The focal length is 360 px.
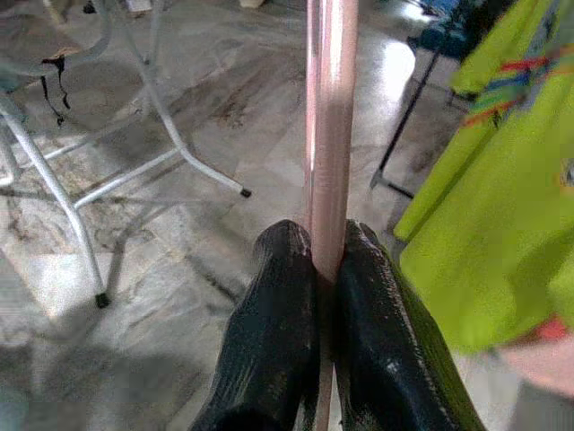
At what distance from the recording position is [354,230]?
0.266 ft

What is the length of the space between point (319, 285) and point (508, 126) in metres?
0.581

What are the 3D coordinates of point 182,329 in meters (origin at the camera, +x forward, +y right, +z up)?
(0.815, -0.233, -0.261)

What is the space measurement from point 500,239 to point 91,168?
42.49 inches

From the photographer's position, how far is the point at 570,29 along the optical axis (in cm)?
46.2

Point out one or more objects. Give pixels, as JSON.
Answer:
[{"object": "pink hanger", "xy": [331, 135]}, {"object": "black stand", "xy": [405, 116]}]

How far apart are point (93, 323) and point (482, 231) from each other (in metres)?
0.813

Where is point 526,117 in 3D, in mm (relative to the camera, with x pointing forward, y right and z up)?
(505, 336, 134)

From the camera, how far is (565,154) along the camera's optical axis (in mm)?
472

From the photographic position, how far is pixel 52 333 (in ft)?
2.599

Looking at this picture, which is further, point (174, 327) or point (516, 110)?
point (174, 327)

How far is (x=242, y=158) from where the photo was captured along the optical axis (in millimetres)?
1169

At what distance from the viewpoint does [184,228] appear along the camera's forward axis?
3.209 feet

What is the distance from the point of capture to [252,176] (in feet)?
3.682

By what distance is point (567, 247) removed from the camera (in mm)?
481

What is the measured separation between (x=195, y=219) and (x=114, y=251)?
21.9 centimetres

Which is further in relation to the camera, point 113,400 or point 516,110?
point 113,400

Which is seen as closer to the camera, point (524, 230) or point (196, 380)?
point (524, 230)
